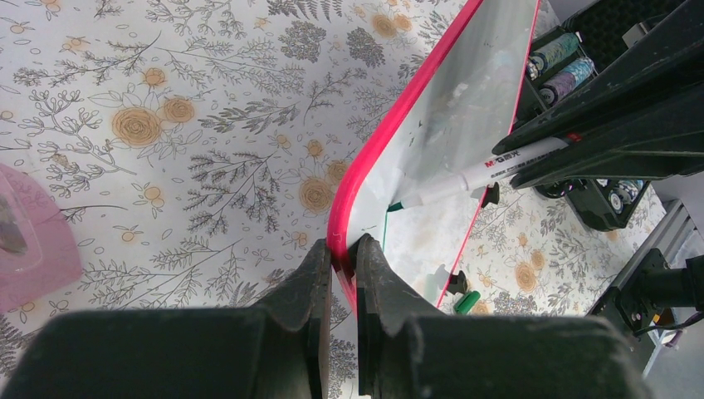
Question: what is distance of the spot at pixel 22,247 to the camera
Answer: Looks like 265 mm.

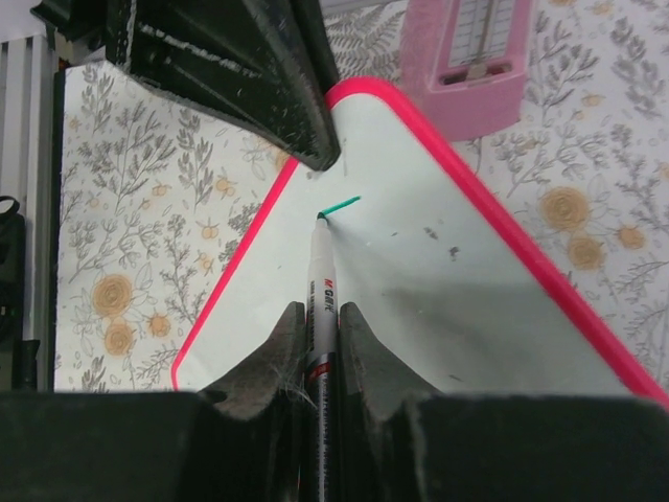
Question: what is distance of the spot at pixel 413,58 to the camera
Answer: Looks like 381 mm.

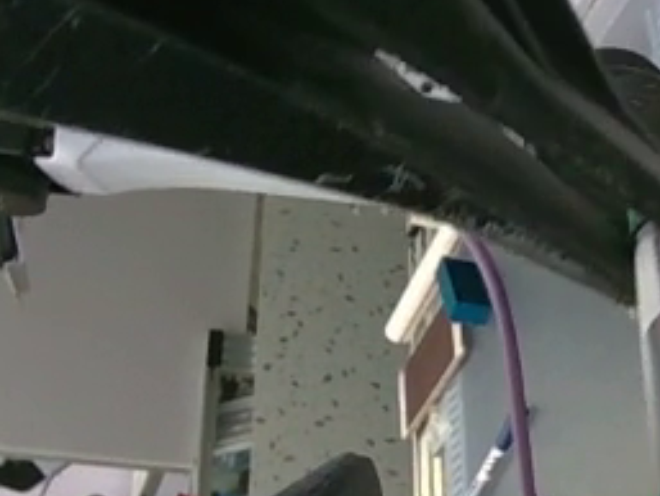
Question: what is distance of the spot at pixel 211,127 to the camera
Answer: Looks like 179 mm.

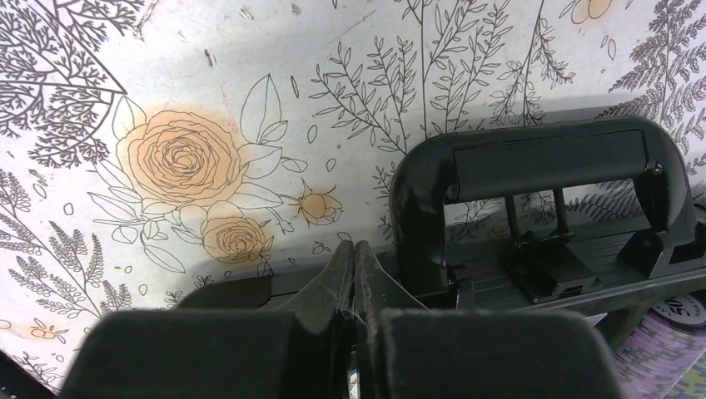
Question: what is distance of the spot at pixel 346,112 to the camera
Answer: Looks like 135 mm.

